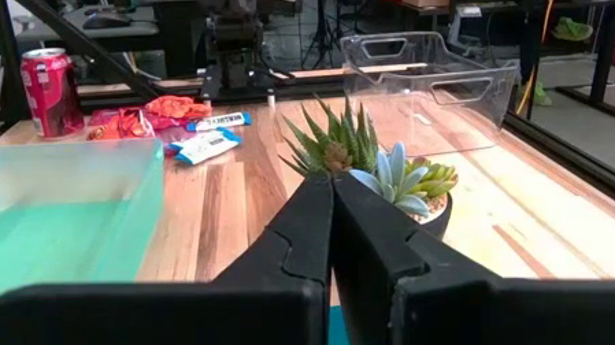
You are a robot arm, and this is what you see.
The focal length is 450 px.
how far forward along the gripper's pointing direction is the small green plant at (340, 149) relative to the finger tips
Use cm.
21.0 centimetres.
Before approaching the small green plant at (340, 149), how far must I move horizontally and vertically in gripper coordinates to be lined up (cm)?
Right: 2.5 centimetres and down: 8.8 centimetres.
